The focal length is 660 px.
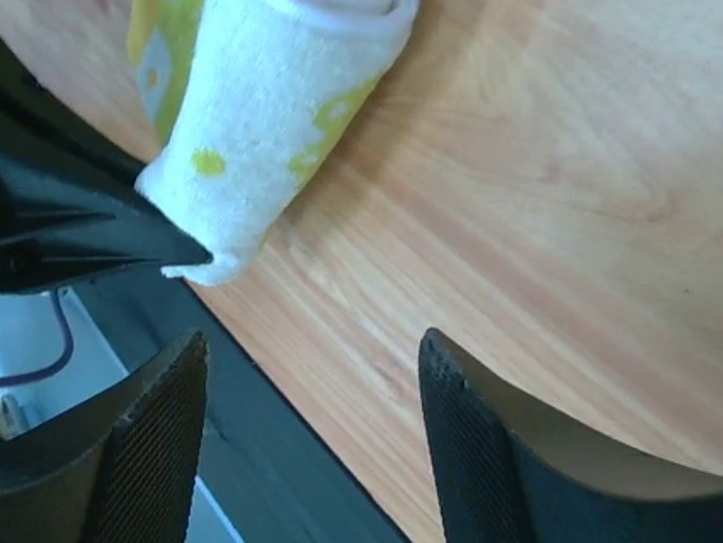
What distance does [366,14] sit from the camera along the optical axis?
0.165 meters

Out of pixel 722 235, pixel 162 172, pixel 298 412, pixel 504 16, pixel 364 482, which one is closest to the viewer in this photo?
pixel 722 235

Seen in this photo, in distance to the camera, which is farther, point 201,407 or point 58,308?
point 58,308

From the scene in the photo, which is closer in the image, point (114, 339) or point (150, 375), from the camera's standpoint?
point (150, 375)

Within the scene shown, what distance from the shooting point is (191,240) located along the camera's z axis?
0.221 m

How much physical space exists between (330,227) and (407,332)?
48mm

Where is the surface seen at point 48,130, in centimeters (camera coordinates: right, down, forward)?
(-10.5, -4.7, 21.3)

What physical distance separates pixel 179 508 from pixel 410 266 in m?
0.118

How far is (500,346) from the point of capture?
195 mm

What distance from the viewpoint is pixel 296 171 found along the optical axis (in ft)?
0.656

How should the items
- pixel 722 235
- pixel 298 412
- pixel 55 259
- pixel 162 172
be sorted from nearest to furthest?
pixel 722 235
pixel 162 172
pixel 55 259
pixel 298 412

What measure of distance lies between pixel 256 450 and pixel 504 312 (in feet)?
0.610

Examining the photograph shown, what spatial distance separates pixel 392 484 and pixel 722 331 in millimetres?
145

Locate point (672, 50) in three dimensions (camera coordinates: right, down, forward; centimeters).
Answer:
(6.4, -4.6, 13.8)

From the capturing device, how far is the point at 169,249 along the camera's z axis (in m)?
0.226

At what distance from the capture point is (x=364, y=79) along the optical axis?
177 millimetres

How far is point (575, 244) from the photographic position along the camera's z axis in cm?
16.8

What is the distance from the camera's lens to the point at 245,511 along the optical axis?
35.6 centimetres

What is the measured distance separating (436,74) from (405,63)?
12 millimetres

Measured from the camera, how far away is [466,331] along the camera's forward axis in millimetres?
205

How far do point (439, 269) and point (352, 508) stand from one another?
4.95 inches

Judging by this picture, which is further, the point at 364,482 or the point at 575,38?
the point at 364,482

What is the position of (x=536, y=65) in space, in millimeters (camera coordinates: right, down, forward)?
(43, -50, 162)
